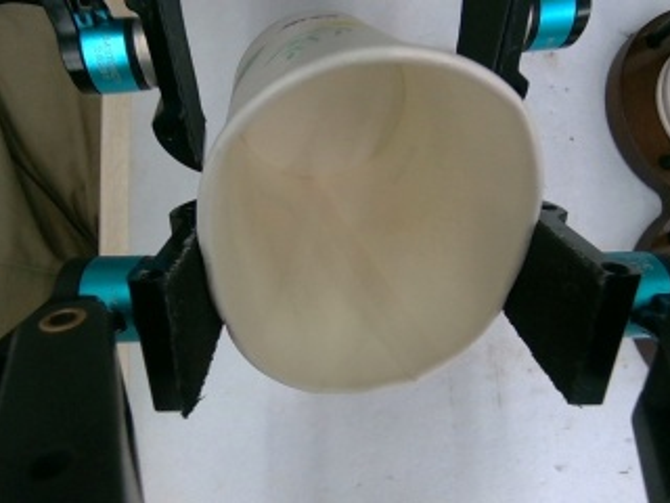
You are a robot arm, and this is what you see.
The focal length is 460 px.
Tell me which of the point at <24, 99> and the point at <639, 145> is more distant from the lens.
the point at <24, 99>
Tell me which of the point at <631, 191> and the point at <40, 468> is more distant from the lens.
the point at <631, 191>
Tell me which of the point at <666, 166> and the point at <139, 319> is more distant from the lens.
the point at <666, 166>
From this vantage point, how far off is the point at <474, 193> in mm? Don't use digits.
ninety-six millimetres
